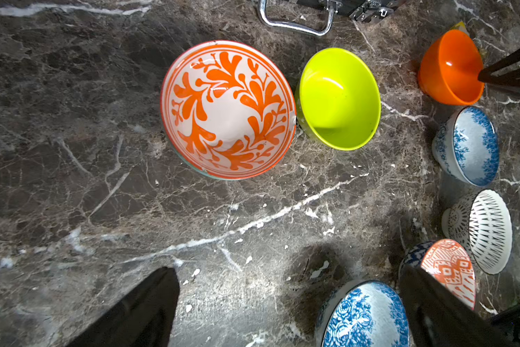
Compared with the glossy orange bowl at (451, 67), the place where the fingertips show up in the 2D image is lower.
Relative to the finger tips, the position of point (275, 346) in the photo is lower.
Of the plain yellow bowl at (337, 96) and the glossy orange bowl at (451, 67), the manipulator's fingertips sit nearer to the plain yellow bowl.
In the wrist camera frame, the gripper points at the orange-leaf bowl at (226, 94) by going up.
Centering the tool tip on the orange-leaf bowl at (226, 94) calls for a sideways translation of 6 centimetres to the left.
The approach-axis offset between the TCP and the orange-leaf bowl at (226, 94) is 17 centimetres.
